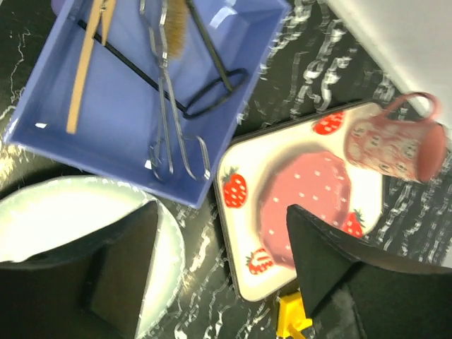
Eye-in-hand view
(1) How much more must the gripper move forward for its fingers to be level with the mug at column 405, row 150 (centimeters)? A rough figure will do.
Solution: 19 cm
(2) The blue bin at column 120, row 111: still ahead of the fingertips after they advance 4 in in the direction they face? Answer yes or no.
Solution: yes
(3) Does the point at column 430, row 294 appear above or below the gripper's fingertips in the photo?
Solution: below
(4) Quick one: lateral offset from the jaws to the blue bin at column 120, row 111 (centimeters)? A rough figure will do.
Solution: 11 cm left
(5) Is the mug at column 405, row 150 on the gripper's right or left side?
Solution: right
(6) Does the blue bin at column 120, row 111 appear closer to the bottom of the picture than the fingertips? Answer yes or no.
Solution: no
